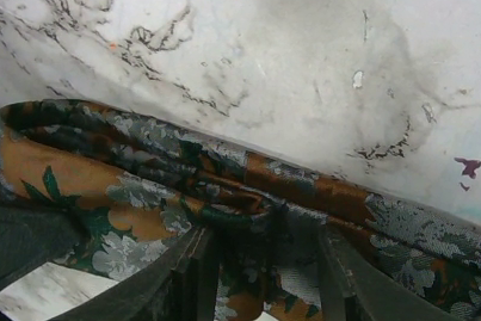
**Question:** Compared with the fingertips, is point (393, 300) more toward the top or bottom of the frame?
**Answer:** Bottom.

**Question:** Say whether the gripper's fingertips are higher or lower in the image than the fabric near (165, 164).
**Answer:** Lower.

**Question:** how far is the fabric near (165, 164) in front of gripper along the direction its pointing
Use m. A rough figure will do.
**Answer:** About 0.03 m.

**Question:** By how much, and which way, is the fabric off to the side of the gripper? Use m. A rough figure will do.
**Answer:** Left 0.04 m.

